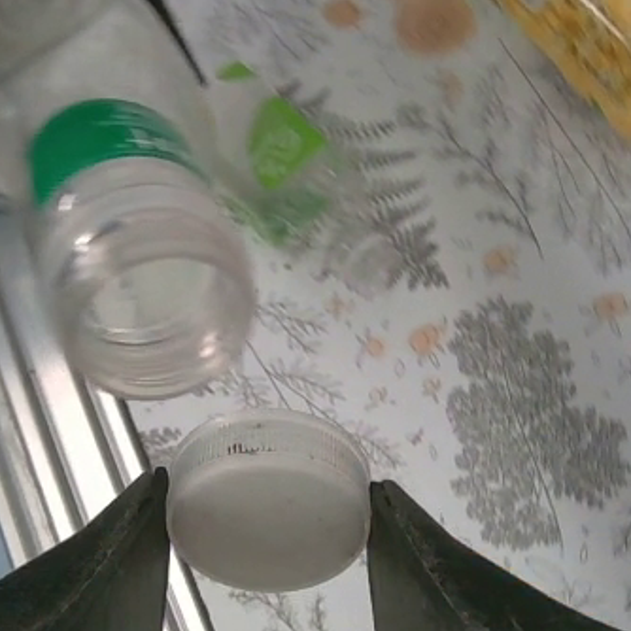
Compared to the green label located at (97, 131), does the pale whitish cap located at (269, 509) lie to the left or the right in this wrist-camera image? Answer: Right.
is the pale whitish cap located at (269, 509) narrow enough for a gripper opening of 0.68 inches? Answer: No.
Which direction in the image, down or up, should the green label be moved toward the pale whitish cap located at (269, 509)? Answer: Down.
